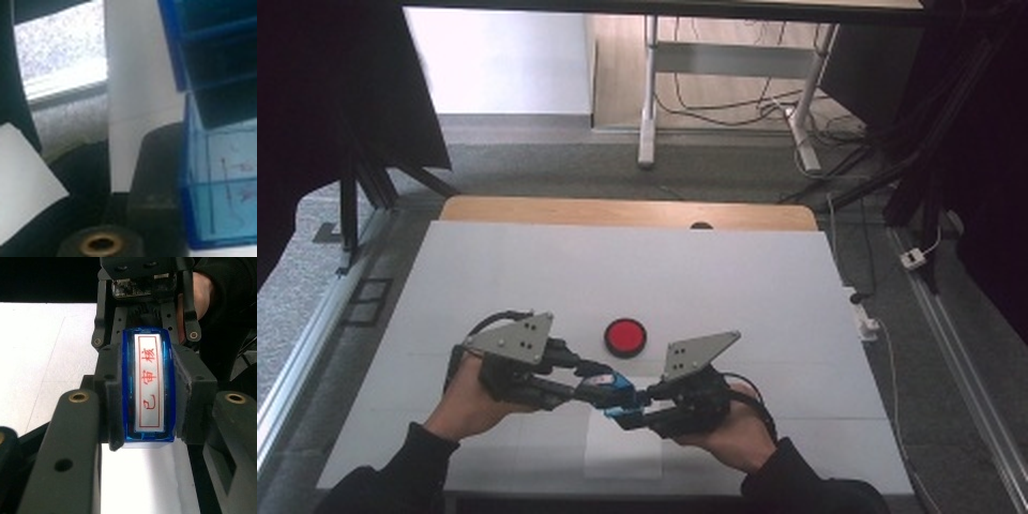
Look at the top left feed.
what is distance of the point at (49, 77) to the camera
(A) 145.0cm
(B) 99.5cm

(A) 145.0cm

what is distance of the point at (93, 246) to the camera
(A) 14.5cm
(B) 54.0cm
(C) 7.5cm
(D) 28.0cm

(C) 7.5cm

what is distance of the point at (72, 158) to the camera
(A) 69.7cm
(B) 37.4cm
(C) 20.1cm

(B) 37.4cm

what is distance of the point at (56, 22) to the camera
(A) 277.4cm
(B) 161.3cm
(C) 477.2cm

(B) 161.3cm

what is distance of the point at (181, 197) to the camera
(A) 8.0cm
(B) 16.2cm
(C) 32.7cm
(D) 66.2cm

(A) 8.0cm

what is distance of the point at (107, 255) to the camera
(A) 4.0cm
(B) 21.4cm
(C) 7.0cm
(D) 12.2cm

(C) 7.0cm

